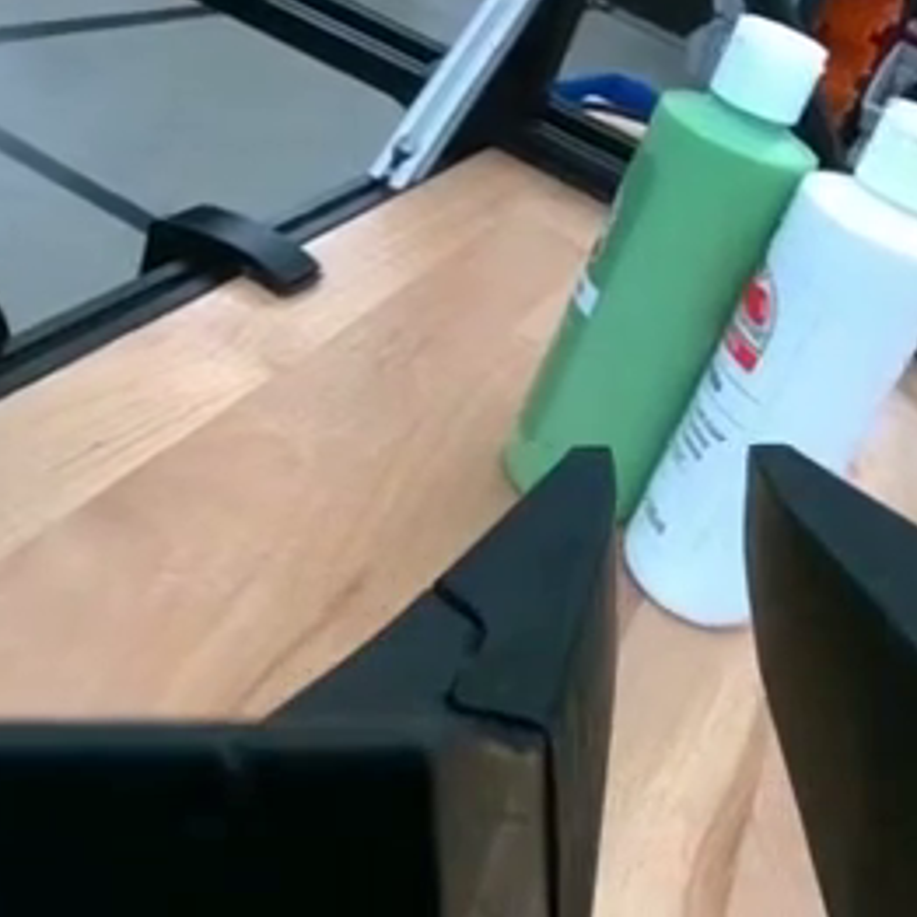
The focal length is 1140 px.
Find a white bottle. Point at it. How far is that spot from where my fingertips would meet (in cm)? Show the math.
Where the fingertips would meet: at (674, 488), depth ≈ 10.9 cm
White bottle: at (866, 260), depth ≈ 28.8 cm
Forward = object depth - fingertip depth = 28.8 - 10.9 = 17.9 cm
Right of the fingertips ≈ 6.6 cm
Down from the fingertips ≈ -2.7 cm
Distance = √(forward² + right² + down²) = √(17.9² + 6.6² + (-2.7)²) = 19.3 cm
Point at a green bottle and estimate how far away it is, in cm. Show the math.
Position in the image: (719, 166)
Edges: (606, 233), (737, 299)
Apparent size = √((737 - 606)² + (299 - 233)²) = 147 px
Actual size ≈ 4.3 cm
Depth = focal length × actual size / apparent size = 1140 × 4.3 / 147 = 33.3 cm
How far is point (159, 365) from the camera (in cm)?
35.6
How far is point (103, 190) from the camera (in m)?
2.125
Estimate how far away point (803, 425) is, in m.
0.308
